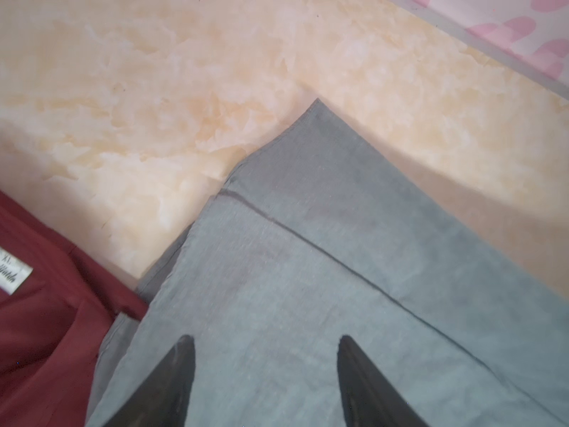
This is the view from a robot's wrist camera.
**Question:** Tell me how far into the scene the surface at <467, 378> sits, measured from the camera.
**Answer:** 10.3 in

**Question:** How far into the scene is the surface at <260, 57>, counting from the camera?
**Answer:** 9.2 in

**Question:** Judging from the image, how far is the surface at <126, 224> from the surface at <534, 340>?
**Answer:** 17.1 in

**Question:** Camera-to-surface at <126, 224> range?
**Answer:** 7.7 in

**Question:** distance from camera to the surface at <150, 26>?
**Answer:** 8.3 in

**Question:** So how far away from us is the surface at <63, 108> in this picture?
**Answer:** 7.5 in

